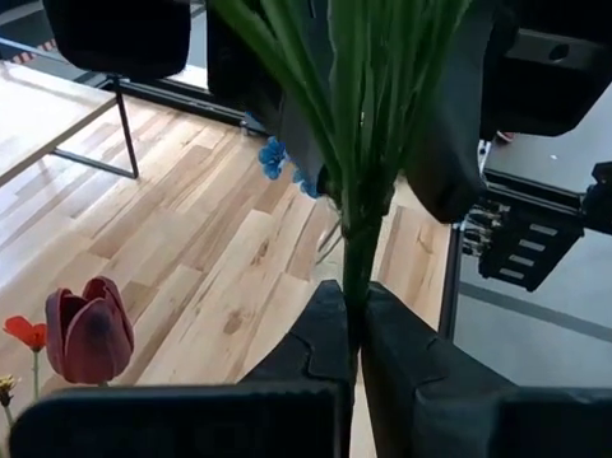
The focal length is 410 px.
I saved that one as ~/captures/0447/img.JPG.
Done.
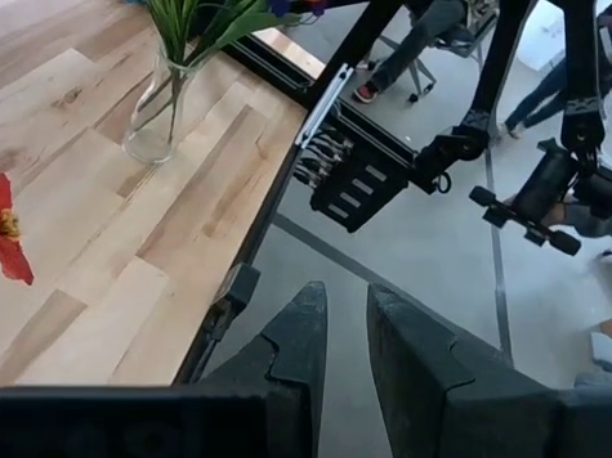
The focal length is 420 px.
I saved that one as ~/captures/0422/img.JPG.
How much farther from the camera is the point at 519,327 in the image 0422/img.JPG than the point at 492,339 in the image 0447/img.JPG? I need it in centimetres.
75.0 cm
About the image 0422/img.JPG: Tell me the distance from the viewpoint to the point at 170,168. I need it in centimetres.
about 52.3 cm
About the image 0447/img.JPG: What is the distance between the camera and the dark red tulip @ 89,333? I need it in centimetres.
about 17.4 cm
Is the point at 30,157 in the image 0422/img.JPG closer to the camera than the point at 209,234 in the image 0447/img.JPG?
yes
